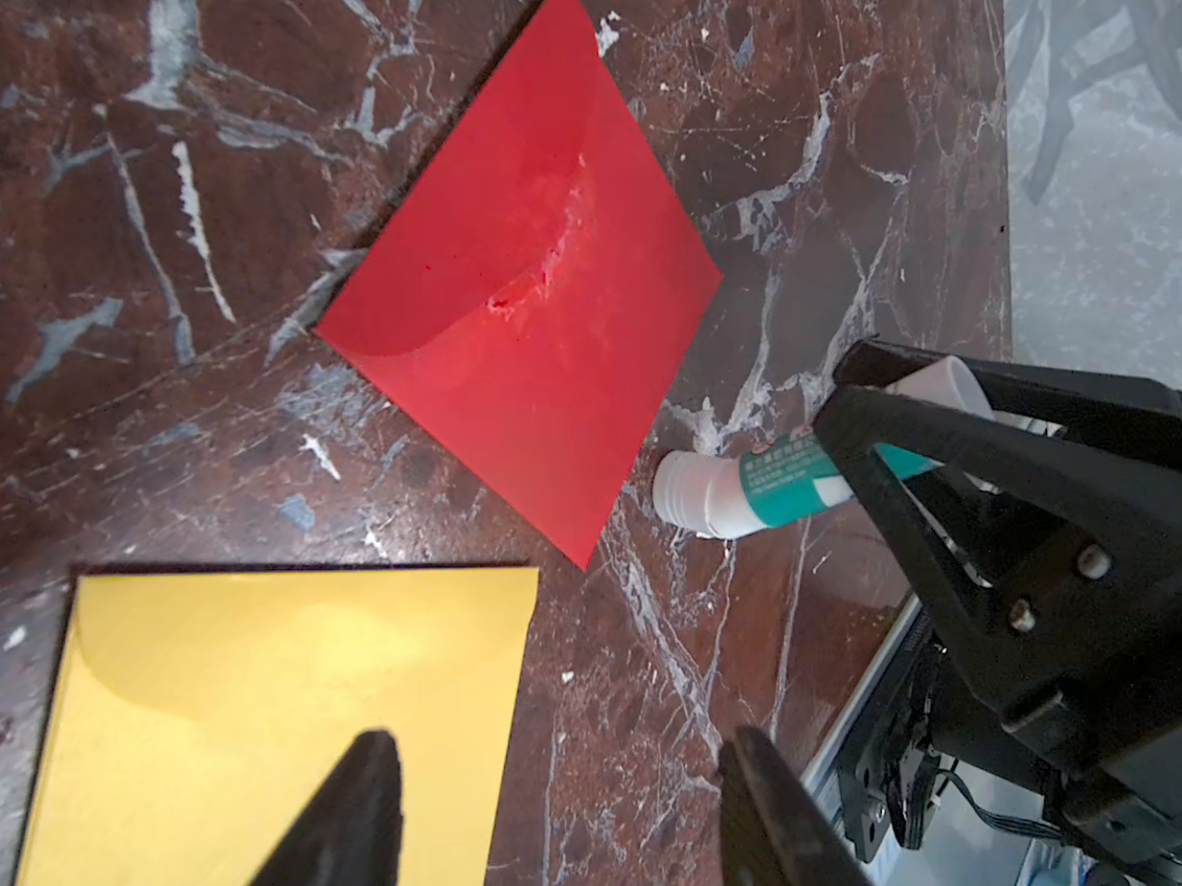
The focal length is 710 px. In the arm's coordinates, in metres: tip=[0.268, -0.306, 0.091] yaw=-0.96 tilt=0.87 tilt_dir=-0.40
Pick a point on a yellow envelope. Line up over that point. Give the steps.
Yellow envelope: pixel (227, 677)
Where the gripper would land: (303, 606)
Gap right in the image ≈ -0.016 m
Gap up in the image ≈ -0.009 m
Image right, in the arm's axes = (cos(yaw), sin(yaw)) = (cos(-0.96), sin(-0.96)) = (0.574, -0.819)
Image up, in the arm's axes = (-sin(yaw), cos(yaw)) = (0.819, 0.574)
Move = gap right * image right + gap up * image up = -0.016 * (0.574, -0.819) + (-0.009) * (0.819, 0.574) = (-0.017, 0.008) m
New position = tip + move = (0.268, -0.306) + (-0.017, 0.008) = (0.251, -0.298) m
Length of the move = sqrt((-0.017)^2 + 0.008^2) = 0.019 m
Lined up before the move (within 0.02 m)? 0.019 < 0.02, so yes
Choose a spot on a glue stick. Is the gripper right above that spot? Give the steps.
Glue stick: pixel (723, 498)
Where the gripper would land: (303, 606)
Gap right in the image ≈ 0.122 m
Gap up in the image ≈ 0.006 m
Image right, in the arm's axes = (cos(yaw), sin(yaw)) = (cos(-0.96), sin(-0.96)) = (0.574, -0.819)
Image up, in the arm's axes = (-sin(yaw), cos(yaw)) = (0.819, 0.574)
Move = gap right * image right + gap up * image up = 0.122 * (0.574, -0.819) + 0.006 * (0.819, 0.574) = (0.075, -0.096) m
New position = tip + move = (0.268, -0.306) + (0.075, -0.096) = (0.343, -0.402) m
Length of the move = sqrt(0.075^2 + (-0.096)^2) = 0.122 m
Lined up (within 0.02 m)? 0.122 >= 0.02, so no
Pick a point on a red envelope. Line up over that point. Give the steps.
Red envelope: pixel (520, 307)
Where the gripper would land: (303, 606)
Gap right in the image ≈ 0.057 m
Gap up in the image ≈ 0.060 m
Image right, in the arm's axes = (cos(yaw), sin(yaw)) = (cos(-0.96), sin(-0.96)) = (0.574, -0.819)
Image up, in the arm's axes = (-sin(yaw), cos(yaw)) = (0.819, 0.574)
Move = gap right * image right + gap up * image up = 0.057 * (0.574, -0.819) + 0.060 * (0.819, 0.574) = (0.082, -0.012) m
New position = tip + move = (0.268, -0.306) + (0.082, -0.012) = (0.350, -0.318) m
Length of the move = sqrt(0.082^2 + (-0.012)^2) = 0.083 m
Lined up before the move (within 0.02 m)? 0.083 >= 0.02, so no
